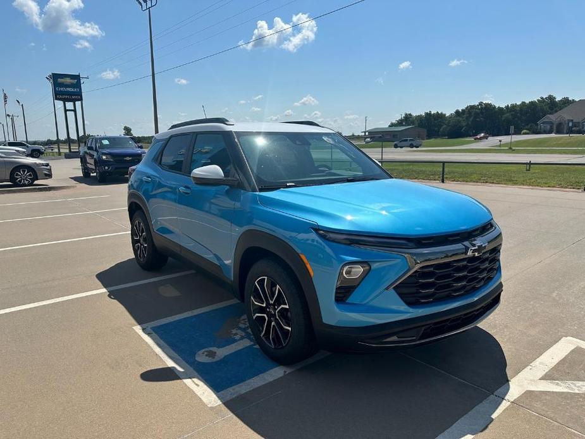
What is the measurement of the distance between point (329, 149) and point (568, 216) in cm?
657

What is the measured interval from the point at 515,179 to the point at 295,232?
14733 millimetres

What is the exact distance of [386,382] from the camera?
9.78 feet

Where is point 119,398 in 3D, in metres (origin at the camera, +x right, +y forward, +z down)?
(-1.15, 2.83, 1.19)

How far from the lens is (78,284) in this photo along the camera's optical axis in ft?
16.8

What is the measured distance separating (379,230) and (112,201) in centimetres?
1118

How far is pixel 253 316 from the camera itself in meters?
3.34

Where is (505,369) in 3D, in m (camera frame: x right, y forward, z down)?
(1.57, 3.12, 1.11)

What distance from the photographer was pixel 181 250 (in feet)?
14.6

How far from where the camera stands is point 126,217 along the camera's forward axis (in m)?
9.64

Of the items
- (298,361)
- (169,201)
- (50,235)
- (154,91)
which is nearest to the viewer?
(298,361)

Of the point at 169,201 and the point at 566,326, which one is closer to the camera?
the point at 566,326

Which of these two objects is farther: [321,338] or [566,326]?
[566,326]

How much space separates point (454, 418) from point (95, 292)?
13.1ft

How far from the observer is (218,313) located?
4.21m

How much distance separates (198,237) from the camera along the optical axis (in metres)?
4.08

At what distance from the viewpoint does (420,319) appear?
104 inches

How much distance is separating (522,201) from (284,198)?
9.24 meters

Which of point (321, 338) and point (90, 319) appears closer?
point (321, 338)

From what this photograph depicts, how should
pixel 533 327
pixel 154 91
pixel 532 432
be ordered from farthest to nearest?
pixel 154 91 → pixel 533 327 → pixel 532 432

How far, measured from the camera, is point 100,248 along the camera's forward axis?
271 inches

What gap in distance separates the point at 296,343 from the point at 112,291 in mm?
2849

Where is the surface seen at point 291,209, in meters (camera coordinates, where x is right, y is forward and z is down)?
(-0.01, 2.99, -0.07)
